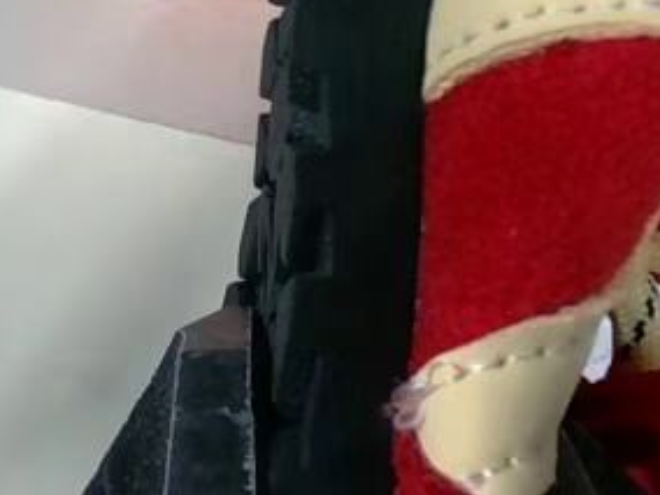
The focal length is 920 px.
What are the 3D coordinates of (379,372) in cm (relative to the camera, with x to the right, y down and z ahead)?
(0.3, 0.9, 6.5)

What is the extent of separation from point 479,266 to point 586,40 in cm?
1.5

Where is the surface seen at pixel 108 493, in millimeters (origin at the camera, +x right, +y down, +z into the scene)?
(-17, 19, 67)

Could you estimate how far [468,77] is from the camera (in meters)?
0.062

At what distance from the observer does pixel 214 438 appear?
2.72 inches

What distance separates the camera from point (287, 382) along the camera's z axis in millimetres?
68

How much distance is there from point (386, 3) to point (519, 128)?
1.5 cm

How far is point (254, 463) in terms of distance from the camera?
0.066 metres

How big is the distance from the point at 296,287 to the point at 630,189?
0.024 metres

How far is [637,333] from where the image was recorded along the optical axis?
0.326ft

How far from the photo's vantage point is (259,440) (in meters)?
0.069

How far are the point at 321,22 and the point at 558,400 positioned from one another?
3.3cm

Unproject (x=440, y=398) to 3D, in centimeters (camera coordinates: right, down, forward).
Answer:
(0.7, 1.0, 6.0)

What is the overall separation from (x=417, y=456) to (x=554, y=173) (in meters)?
0.021

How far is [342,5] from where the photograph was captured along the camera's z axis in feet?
0.229

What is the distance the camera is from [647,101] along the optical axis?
5.8cm

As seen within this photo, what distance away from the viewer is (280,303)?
0.231 feet

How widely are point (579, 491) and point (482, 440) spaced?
13mm
